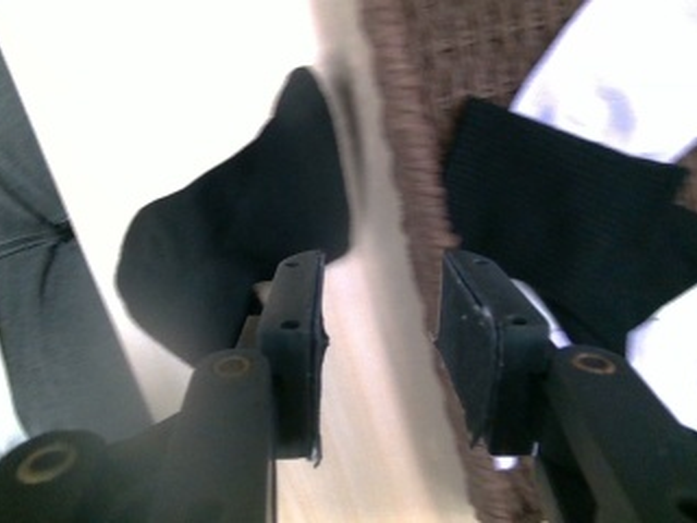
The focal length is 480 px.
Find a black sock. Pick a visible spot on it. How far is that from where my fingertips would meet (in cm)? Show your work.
Where the fingertips would meet: at (378, 288), depth ≈ 11.2 cm
Black sock: at (240, 234), depth ≈ 25.4 cm
Ahead = object depth − fingertip depth = 25.4 − 11.2 = 14.2 cm
Right of the fingertips ≈ -6.3 cm
Down from the fingertips ≈ -2.1 cm
Total distance = √(ahead² + right² + down²) = √(14.2² + (-6.3)² + (-2.1)²) = 15.7 cm
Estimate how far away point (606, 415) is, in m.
0.06
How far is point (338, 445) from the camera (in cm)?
29.1
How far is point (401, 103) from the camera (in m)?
0.13
